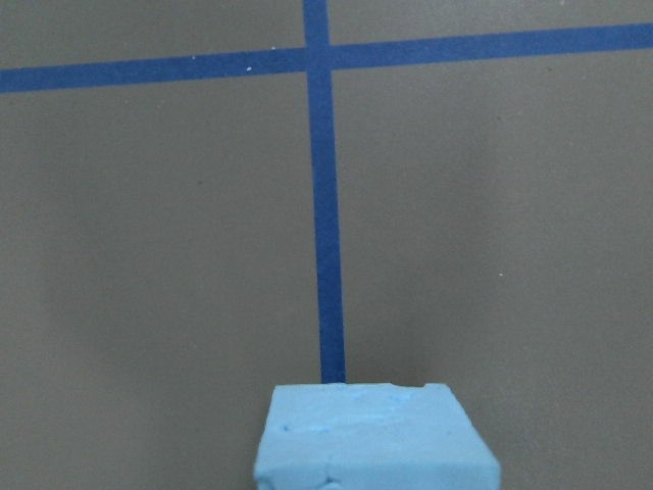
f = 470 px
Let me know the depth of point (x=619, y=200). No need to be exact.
19 cm

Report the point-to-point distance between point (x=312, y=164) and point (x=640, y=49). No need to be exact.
14 cm

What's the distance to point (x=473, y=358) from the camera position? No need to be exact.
19 cm

